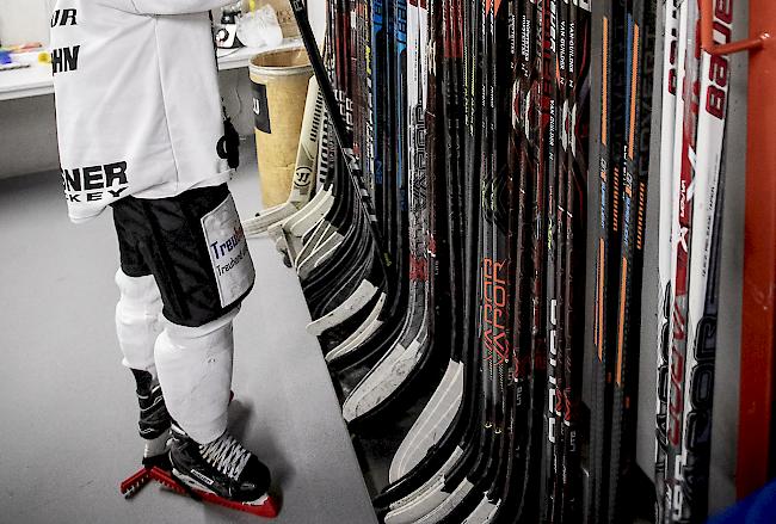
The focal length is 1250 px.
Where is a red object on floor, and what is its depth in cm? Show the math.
Position in the image: (215, 499)
Opposite edges: (151, 476), (277, 515)
Apparent size = √((277 − 151)² + (515 − 476)²) = 132 px
Physical size ≈ 30.9 cm
Distance = focal length × physical size / apparent size = 1250 × 30.9 / 132 = 292.6 cm
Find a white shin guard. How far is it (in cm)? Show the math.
Position in the image: (197, 375)
Opposite edges: (196, 327), (199, 443)
Apparent size = √((199 − 196)² + (443 − 327)²) = 116 px
Physical size ≈ 26.2 cm
Distance = focal length × physical size / apparent size = 1250 × 26.2 / 116 = 282.3 cm
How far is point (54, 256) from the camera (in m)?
4.468
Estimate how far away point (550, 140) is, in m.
2.370
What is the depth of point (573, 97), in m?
2.276
